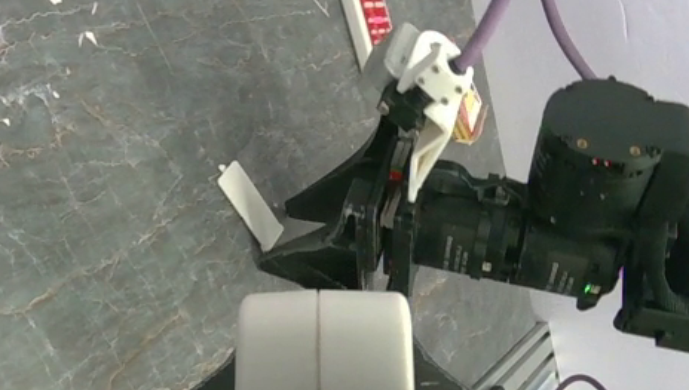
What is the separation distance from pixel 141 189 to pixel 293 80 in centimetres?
17.3

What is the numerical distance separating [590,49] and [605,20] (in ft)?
0.120

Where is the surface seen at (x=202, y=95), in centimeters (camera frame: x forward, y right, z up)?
(40.6, -8.9, 6.2)

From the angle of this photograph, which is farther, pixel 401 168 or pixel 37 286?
pixel 401 168

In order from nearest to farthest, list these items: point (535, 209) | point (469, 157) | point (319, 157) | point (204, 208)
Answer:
point (535, 209), point (204, 208), point (319, 157), point (469, 157)

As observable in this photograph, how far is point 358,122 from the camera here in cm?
55.5

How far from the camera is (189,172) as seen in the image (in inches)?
15.14

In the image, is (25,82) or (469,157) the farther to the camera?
(469,157)

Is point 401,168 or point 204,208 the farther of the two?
point 204,208

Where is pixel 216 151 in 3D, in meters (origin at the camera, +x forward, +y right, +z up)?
(0.407, -0.081, 0.027)

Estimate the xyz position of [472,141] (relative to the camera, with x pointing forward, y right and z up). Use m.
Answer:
(0.714, 0.141, 0.058)

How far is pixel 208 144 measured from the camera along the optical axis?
0.403m

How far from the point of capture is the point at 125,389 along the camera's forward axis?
32.1cm

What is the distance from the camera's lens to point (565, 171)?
0.288m

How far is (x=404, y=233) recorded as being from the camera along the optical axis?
336mm

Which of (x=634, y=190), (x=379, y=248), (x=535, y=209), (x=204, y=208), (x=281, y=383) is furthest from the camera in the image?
(x=204, y=208)

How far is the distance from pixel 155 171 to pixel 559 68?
601 millimetres

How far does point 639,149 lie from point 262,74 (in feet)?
0.876

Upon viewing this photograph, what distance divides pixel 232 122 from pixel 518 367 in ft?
1.662

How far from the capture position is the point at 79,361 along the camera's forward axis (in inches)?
11.94

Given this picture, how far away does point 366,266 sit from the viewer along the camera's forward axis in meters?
0.352

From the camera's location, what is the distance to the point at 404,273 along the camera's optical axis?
1.165 feet

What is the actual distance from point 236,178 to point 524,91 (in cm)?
53.0
